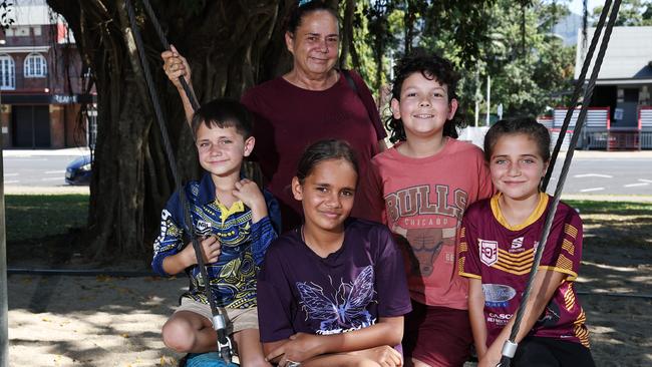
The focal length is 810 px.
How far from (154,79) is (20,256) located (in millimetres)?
2186

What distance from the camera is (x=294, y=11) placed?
3340mm

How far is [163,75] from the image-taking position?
7.01 m

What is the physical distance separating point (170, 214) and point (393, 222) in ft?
2.64

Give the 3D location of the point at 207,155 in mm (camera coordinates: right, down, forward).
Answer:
(-418, -97, 2838)

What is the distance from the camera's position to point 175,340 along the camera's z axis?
2.67 metres

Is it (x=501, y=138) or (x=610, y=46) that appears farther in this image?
(x=610, y=46)

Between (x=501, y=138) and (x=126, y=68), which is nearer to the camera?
(x=501, y=138)

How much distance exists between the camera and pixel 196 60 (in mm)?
6918

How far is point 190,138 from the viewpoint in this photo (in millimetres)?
7059

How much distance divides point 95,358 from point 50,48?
437cm

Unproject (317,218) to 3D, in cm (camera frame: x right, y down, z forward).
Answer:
(-3, 11, 258)

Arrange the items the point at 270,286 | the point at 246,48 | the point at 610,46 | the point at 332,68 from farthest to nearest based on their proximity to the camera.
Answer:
1. the point at 610,46
2. the point at 246,48
3. the point at 332,68
4. the point at 270,286

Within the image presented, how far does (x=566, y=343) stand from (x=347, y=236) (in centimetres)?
79

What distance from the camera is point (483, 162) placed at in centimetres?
291

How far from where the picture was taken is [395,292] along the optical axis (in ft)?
8.60

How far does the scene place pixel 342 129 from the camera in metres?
3.23

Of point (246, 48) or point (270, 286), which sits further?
point (246, 48)

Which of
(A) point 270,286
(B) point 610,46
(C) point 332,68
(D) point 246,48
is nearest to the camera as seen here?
(A) point 270,286

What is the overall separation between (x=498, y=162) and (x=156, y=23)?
4.10 ft

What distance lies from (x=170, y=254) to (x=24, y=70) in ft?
120

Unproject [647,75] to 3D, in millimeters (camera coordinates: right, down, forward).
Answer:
(12473, -4184, 31312)

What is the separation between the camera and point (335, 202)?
2580mm
